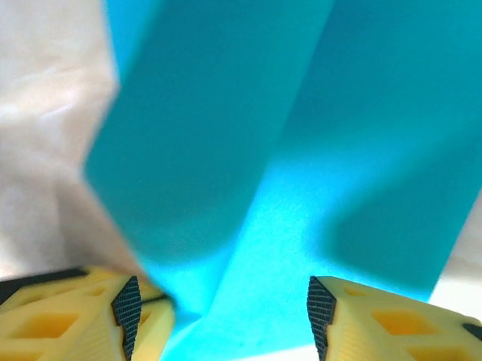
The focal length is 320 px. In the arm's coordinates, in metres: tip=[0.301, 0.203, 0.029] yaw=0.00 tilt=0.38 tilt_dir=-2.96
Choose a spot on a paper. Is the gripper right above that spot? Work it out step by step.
Paper: at (288, 135)
Spot straight below the gripper: (246, 245)
Offset right in the image: about 0.010 m
Offset up in the image: about 0.043 m
Image right, in the arm's axes = (cos(yaw), sin(yaw)) = (cos(0.00), sin(0.00)) = (1.000, 0.000)
Image up, in the arm's axes = (-sin(yaw), cos(yaw)) = (0.000, 1.000)
Move = offset right * image right + offset up * image up = 0.010 * (1.000, 0.000) + 0.043 * (0.000, 1.000) = (0.010, 0.043) m
New position = tip + move = (0.301, 0.203) + (0.010, 0.043) = (0.311, 0.246) m
Distance to move = sqrt(0.010^2 + 0.043^2) = 0.044 m
Lined up (within 0.02 m)? 0.044 >= 0.02, so no
